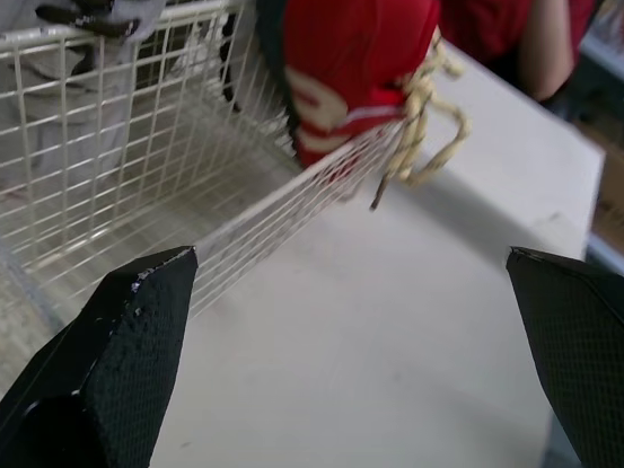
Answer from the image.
Question: Please report the distance between the lens and the spot at (290, 282). Give it in inches. A rough figure will do.
Answer: 11 in

Question: Please report the distance between the lens and the spot at (534, 84). Give it in inches. A rough figure will do.
Answer: 34 in

Question: Please report the distance between the lens and the spot at (236, 354). Give it in inches. A rough figure will do.
Answer: 9 in

Question: Please report the distance between the lens and the spot at (185, 311). Give it in inches. A rough figure will do.
Answer: 4 in

Question: Please report the distance between the lens and the spot at (474, 223). Give it in inches. A rough figure will do.
Answer: 16 in

